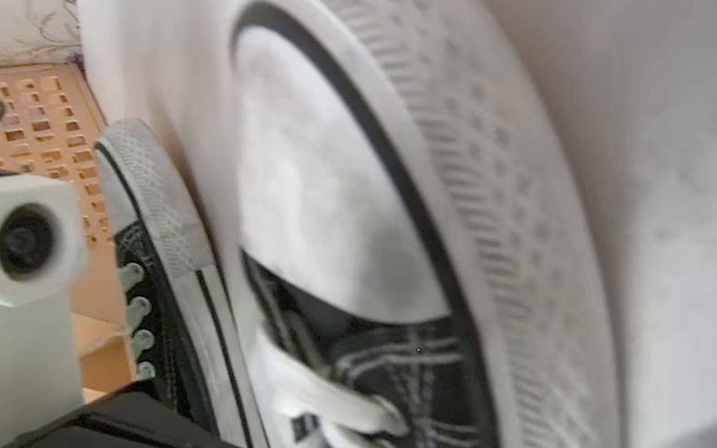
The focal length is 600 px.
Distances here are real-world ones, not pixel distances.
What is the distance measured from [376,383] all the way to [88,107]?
52.0cm

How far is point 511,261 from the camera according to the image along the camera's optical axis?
0.288 ft

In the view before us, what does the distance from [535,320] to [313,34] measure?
53 millimetres

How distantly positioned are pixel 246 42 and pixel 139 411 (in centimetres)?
12.6

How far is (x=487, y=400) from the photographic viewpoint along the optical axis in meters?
0.093

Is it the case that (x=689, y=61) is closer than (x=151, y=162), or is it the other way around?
(x=689, y=61)

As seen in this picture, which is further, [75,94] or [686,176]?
[75,94]

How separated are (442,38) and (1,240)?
14.7 centimetres

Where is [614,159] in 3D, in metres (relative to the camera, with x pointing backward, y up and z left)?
(-0.096, 0.009, -0.041)

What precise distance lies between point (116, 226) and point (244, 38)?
0.236m

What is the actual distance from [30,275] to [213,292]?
0.436ft

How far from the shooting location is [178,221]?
0.310 metres

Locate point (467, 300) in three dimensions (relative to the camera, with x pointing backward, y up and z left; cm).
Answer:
(-9.0, -1.1, -1.7)

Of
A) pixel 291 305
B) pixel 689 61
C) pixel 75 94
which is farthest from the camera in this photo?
pixel 75 94

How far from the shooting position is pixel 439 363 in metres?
0.097

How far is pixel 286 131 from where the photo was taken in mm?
106

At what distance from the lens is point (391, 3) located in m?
0.093

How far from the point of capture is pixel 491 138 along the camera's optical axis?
88 mm

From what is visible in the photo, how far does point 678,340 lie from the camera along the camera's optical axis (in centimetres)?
9.2

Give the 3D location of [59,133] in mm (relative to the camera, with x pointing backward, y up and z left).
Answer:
(-526, 66, 247)

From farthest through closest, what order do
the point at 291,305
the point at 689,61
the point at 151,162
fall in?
the point at 151,162
the point at 291,305
the point at 689,61

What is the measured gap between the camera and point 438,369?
0.097 meters

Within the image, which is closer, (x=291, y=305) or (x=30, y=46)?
(x=291, y=305)
